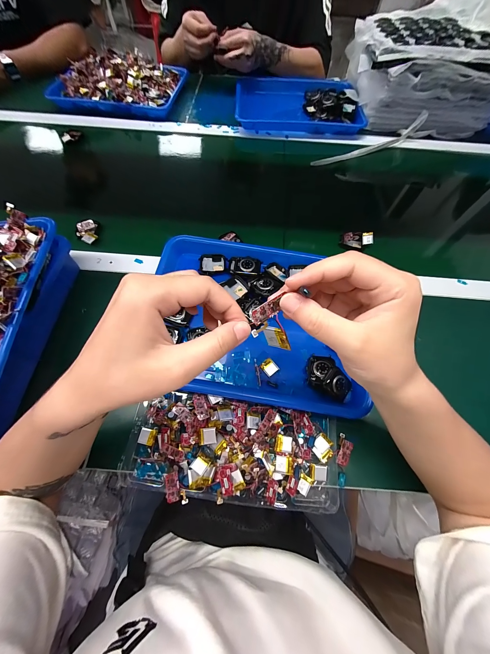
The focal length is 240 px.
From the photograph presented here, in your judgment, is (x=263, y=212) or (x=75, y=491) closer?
(x=75, y=491)

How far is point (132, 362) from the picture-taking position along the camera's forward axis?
0.425ft

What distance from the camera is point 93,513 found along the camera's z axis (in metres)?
0.695

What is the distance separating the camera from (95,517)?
27.26 inches

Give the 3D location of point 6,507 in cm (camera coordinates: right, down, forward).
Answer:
(-20.2, 15.3, 20.1)

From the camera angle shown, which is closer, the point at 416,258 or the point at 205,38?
the point at 205,38

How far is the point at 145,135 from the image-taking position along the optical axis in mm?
670

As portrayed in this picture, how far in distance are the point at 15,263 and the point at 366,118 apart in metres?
0.785

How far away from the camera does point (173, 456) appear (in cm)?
28.3

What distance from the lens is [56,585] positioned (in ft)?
0.696

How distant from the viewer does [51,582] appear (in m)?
0.208

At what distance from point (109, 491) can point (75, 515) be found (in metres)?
0.099

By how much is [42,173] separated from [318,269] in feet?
4.783

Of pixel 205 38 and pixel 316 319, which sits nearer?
pixel 316 319

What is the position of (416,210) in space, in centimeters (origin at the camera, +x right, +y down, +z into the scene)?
(107.8, -73.0, 149.6)

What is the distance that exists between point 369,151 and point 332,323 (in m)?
0.641

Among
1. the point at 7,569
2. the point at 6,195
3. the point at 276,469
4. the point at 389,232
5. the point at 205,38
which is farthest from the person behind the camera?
the point at 389,232

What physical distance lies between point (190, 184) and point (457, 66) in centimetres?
74.7

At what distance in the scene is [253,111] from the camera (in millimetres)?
639

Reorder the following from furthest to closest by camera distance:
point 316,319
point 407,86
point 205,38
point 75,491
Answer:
point 75,491 > point 205,38 > point 407,86 > point 316,319

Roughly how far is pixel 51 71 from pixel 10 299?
3.068 ft

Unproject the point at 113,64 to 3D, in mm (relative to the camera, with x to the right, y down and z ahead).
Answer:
(-340, -679, 615)

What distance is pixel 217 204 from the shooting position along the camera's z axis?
3.129ft
